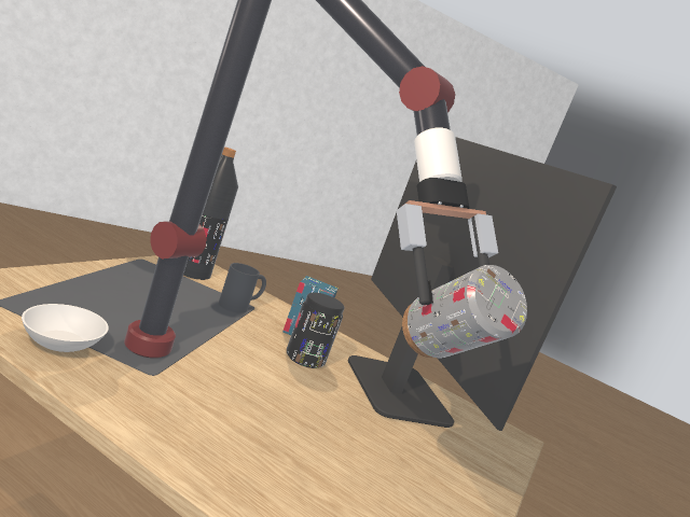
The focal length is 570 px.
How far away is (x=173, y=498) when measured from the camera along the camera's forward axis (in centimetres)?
68.3

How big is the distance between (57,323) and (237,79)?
48.2 cm

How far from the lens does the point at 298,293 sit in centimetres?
120.7

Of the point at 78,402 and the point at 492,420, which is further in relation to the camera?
the point at 492,420

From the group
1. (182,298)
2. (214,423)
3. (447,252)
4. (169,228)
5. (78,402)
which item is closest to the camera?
(78,402)

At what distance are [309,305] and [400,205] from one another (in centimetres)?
38.7

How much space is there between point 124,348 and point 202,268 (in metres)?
0.43

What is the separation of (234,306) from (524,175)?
25.76 inches

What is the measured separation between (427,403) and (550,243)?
1.442 feet

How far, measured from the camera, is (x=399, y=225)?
0.71 metres

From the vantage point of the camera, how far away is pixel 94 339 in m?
0.86

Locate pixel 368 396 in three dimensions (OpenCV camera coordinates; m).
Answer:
(0.043, 0.258, 1.069)

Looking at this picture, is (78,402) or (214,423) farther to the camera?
(214,423)

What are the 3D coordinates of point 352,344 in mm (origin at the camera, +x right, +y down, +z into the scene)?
(16, 194, 1302)

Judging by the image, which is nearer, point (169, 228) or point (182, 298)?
point (169, 228)

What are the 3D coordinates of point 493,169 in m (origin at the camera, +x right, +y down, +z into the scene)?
(0.263, -0.158, 1.019)

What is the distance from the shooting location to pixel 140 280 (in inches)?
48.22

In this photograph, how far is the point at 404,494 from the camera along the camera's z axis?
2.711 ft

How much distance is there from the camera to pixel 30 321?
87.6 centimetres

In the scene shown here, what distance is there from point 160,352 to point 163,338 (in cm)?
2.4

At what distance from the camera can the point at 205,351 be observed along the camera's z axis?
3.372 feet

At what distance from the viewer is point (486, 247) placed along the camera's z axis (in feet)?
2.43

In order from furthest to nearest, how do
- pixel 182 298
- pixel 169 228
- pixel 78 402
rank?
pixel 182 298
pixel 169 228
pixel 78 402
